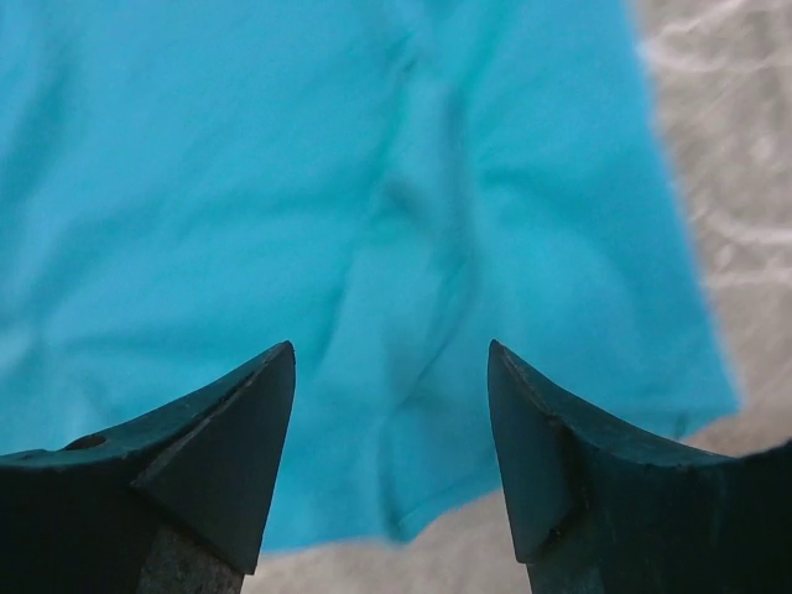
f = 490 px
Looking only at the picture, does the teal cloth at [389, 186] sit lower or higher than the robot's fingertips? higher
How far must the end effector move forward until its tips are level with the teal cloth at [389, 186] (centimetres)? about 10.0 cm
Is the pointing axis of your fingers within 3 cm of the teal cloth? yes
